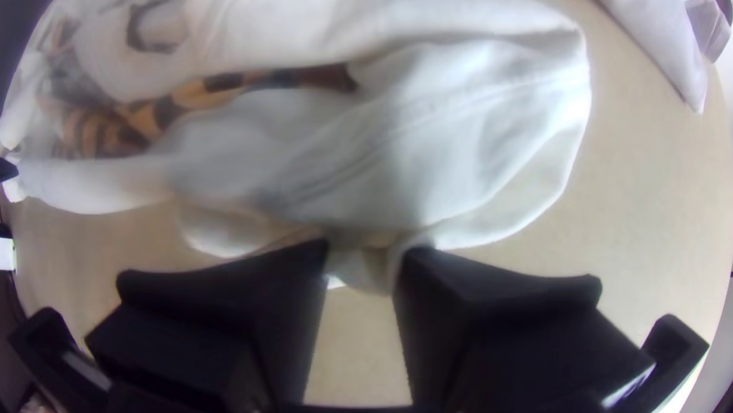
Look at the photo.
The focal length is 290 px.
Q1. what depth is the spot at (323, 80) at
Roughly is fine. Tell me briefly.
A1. 5 inches or so.

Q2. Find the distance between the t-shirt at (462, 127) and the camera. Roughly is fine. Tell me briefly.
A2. Looks like 4 inches.

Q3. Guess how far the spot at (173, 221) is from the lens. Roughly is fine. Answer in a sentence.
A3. It's about 5 inches away.

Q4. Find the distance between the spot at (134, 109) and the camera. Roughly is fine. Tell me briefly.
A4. Somewhere near 5 inches.

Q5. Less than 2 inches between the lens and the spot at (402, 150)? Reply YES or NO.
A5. NO

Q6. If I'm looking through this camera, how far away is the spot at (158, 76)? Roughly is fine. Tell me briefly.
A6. 5 inches or so.

